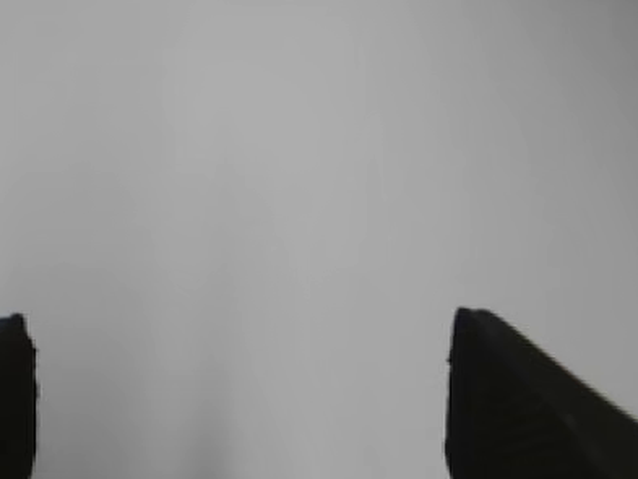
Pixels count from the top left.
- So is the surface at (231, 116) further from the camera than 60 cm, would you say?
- No
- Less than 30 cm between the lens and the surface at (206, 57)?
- No
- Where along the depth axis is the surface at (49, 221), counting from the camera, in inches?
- About 15.8 in.
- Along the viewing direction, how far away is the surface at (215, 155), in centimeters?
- The surface at (215, 155) sits about 43.9 cm away.
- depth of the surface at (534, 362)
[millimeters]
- About 103 mm from the camera.
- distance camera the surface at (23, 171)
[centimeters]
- The camera is 41.5 cm from the surface at (23, 171).
